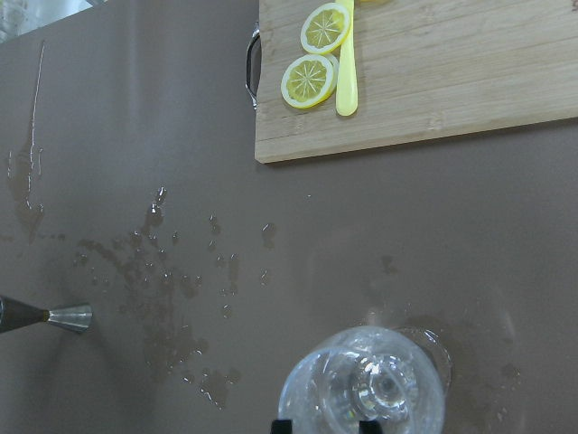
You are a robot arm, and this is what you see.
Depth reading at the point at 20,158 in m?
0.657 m.
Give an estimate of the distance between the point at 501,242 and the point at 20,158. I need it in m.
0.686 m.
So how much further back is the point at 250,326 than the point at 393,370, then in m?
0.232 m.
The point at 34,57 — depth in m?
0.699 m.
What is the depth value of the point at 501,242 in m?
0.349 m.
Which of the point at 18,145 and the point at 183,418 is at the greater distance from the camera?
The point at 18,145.
